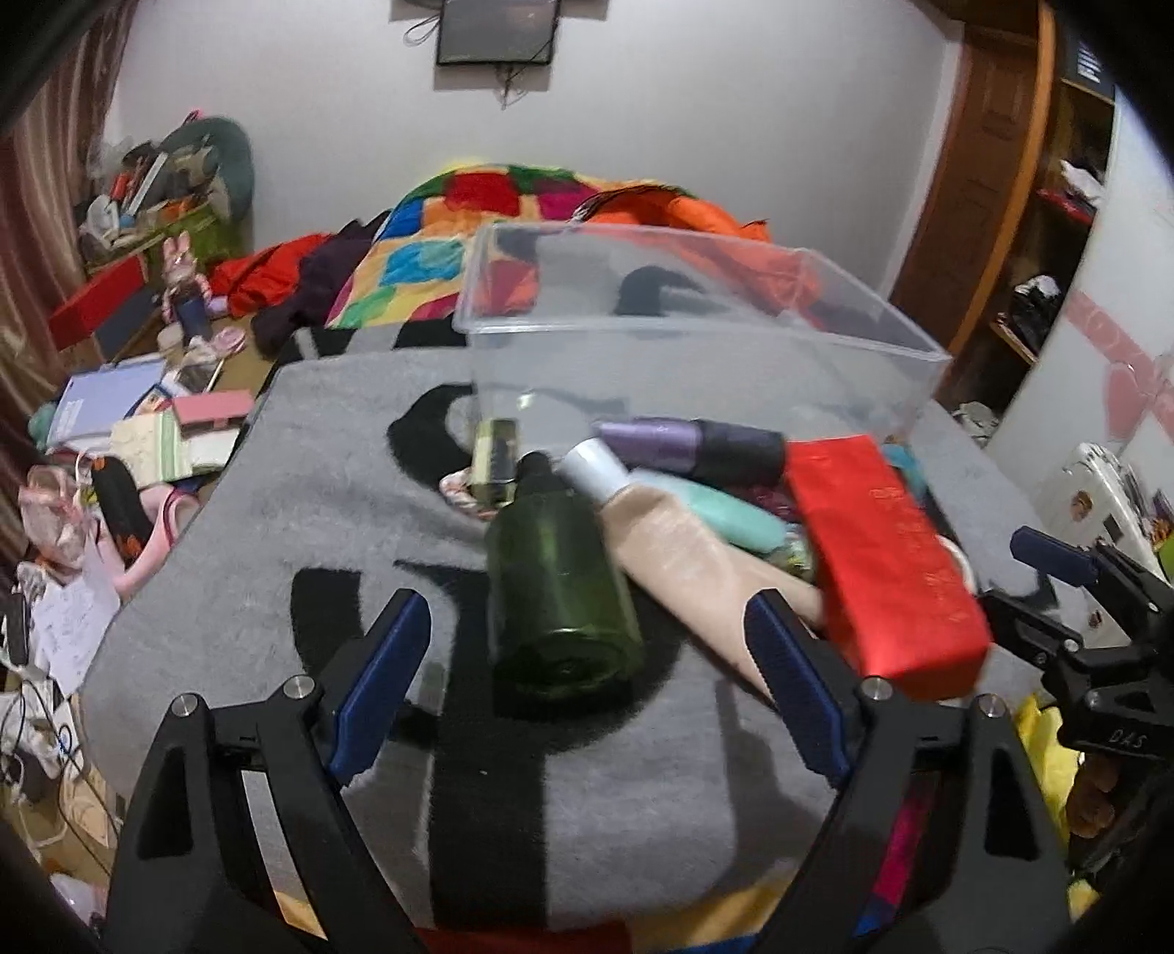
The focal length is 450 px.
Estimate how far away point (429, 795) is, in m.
0.097
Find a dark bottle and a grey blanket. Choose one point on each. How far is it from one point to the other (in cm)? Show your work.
Dark bottle: pixel (564, 634), depth ≈ 10.3 cm
Grey blanket: pixel (674, 800), depth ≈ 10.3 cm
Difference in the image plane ≈ 6.4 cm
Depth difference = 10.3 - 10.3 = 0.0 cm
Total distance = √(difference in the image plane² + depth difference²) = √(6.4² + 0.0²) = 6.4 cm
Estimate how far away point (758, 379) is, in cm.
18.8
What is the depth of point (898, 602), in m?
0.117
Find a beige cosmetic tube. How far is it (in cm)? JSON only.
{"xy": [695, 574], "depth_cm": 15.0}
